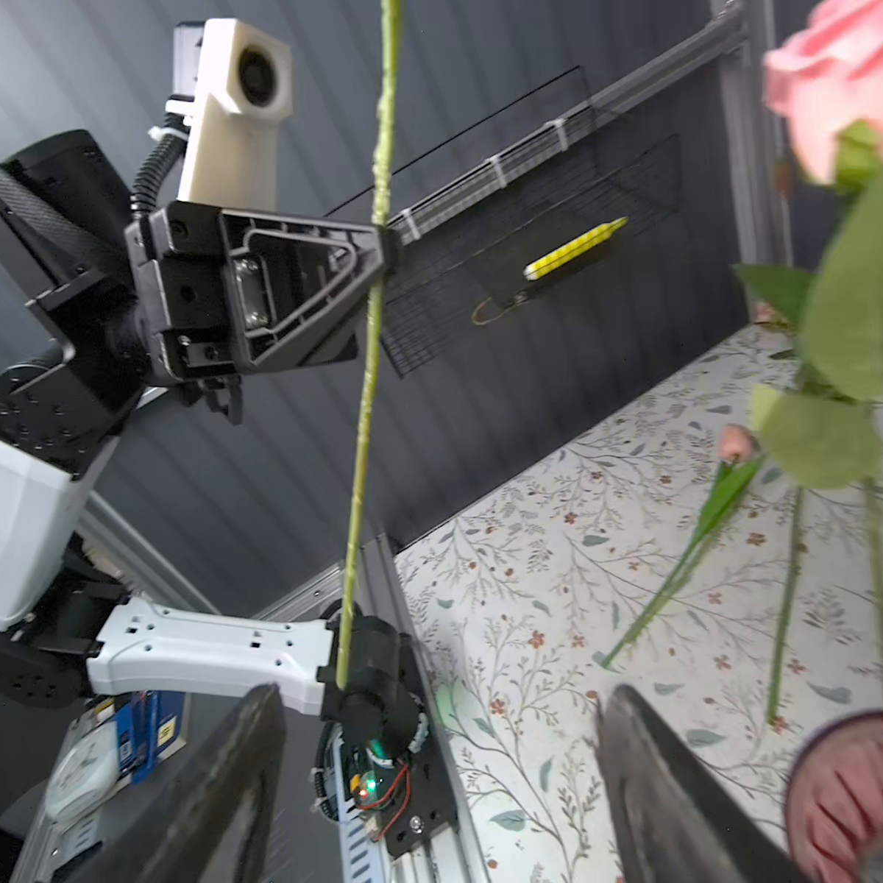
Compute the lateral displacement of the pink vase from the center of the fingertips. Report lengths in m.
Right 0.172 meters.

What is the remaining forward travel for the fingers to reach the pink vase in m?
~0.055 meters.

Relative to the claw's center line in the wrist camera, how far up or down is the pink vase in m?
Down 0.143 meters.

